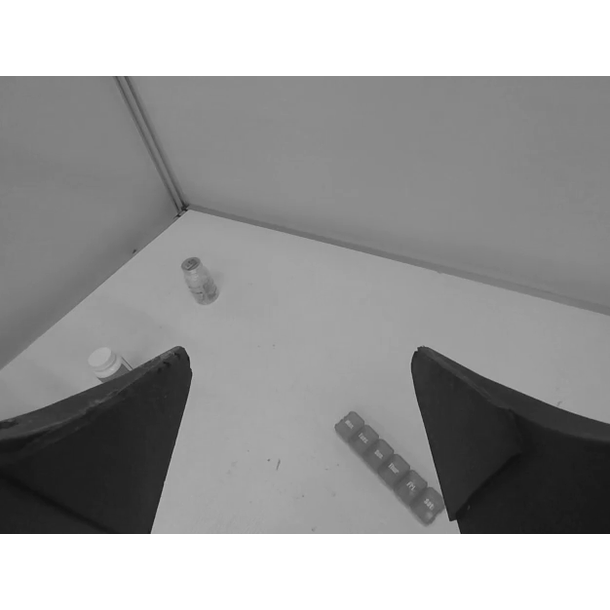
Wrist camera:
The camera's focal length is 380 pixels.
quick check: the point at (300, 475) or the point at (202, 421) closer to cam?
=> point at (300, 475)
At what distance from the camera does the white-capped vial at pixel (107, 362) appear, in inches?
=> 24.1
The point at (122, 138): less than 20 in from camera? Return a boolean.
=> False
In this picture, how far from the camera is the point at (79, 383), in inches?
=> 27.6
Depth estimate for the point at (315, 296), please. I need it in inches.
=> 29.7
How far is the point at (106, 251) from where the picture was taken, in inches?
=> 38.2
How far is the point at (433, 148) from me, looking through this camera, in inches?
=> 24.4
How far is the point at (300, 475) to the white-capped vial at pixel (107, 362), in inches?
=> 14.1
